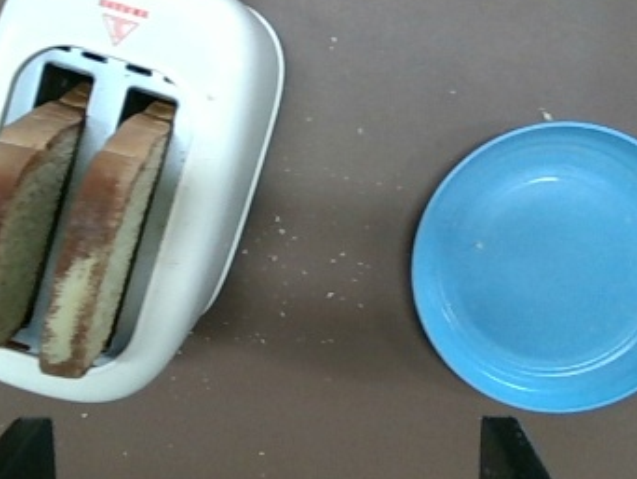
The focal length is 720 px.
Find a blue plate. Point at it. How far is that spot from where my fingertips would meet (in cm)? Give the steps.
Where the fingertips would meet: at (270, 432), depth: about 16.4 cm
Blue plate: at (563, 245), depth: about 49.5 cm
Forward = object depth - fingertip depth = 49.5 - 16.4 = 33.1 cm
Right of the fingertips: about 18.1 cm
Down from the fingertips: about -0.3 cm
Straight-line distance = sqrt(forward^2 + right^2 + down^2) = sqrt(33.1^2 + 18.1^2 + (-0.3)^2) = 37.7 cm
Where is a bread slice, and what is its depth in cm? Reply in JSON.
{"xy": [105, 224], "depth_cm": 26.7}
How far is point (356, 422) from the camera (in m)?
0.516
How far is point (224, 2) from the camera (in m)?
0.342
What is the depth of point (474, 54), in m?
0.493
